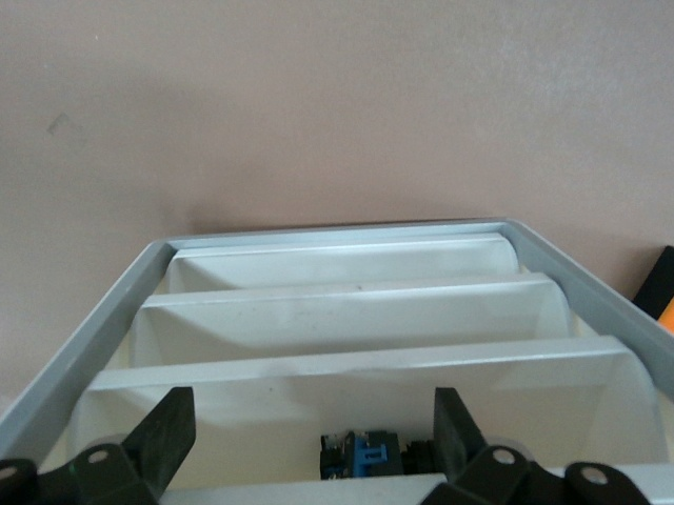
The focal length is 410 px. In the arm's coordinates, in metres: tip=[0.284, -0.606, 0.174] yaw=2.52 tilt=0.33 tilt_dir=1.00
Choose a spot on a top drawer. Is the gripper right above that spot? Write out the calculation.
Top drawer: pixel (305, 405)
Where the gripper would land: (316, 373)
Error right in the picture ≈ -0.006 m
Error up in the picture ≈ -0.021 m
Picture right, in the arm's axes = (cos(yaw), sin(yaw)) = (cos(2.52), sin(2.52)) = (-0.813, 0.582)
Picture up, in the arm's axes = (-sin(yaw), cos(yaw)) = (-0.582, -0.813)
Move = error right · picture right + error up · picture up = -0.006 · (-0.813, 0.582) + (-0.021) · (-0.582, -0.813) = (0.017, 0.014) m
New position = tip + move = (0.284, -0.606) + (0.017, 0.014) = (0.301, -0.592) m
Length of the move = √(0.017² + 0.014²) = 0.022 m
Lined up (within 0.02 m)? 0.022 ≥ 0.02, so no
